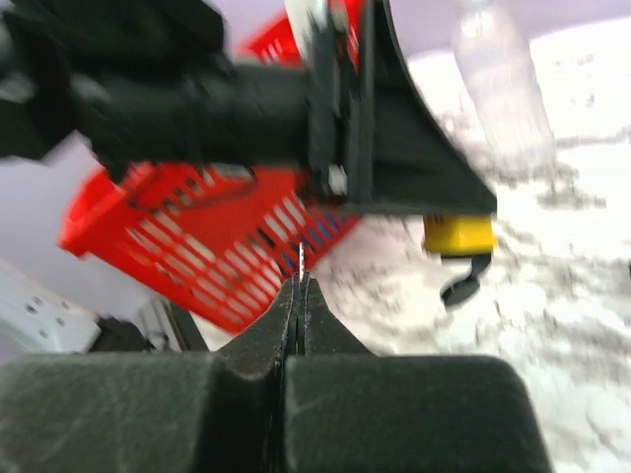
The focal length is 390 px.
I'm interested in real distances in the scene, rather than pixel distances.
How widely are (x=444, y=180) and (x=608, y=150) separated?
30.2cm

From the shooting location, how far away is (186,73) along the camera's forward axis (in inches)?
6.87

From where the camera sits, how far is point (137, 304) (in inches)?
29.39

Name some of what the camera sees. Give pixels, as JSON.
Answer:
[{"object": "thin key", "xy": [301, 258]}]

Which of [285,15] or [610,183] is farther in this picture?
[285,15]

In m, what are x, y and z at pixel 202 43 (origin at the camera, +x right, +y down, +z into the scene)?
(-0.052, -0.087, 0.172)

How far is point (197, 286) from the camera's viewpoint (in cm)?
44.6

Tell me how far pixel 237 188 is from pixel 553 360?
33.2 cm

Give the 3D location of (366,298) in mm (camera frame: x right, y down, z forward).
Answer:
(54, 66, 434)

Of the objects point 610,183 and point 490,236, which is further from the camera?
point 610,183

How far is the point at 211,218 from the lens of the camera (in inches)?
16.65

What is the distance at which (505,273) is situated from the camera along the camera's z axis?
35.5 cm

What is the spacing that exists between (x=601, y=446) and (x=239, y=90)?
294 millimetres

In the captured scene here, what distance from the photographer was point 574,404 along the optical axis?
0.258 metres

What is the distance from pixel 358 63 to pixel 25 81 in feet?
0.474

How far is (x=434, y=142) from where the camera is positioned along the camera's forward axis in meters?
0.193

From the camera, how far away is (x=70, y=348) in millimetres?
393

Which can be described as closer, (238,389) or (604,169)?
(238,389)
